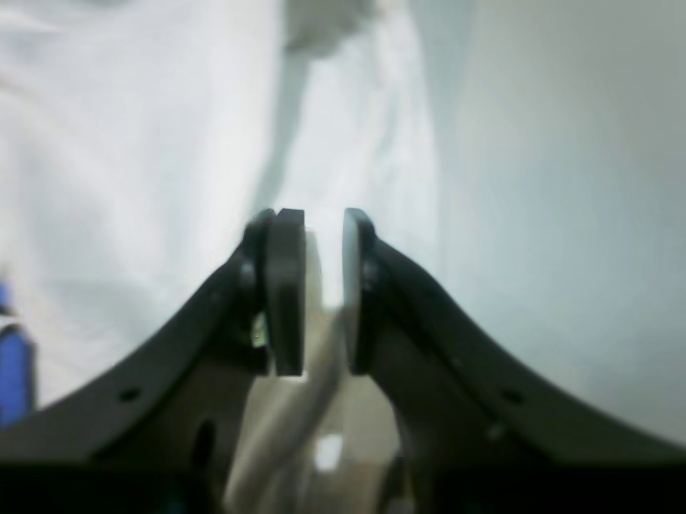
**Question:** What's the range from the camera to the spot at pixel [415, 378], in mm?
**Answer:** Roughly 75 mm.

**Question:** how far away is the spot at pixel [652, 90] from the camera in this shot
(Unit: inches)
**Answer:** Depth: 5.1 in.

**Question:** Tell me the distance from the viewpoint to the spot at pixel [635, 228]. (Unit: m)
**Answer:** Roughly 0.129 m.

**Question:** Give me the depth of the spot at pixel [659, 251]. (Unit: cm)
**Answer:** About 12.8 cm from the camera.

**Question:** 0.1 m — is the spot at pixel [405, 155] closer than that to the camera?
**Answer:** Nope.

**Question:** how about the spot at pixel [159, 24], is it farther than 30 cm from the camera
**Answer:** Nope.

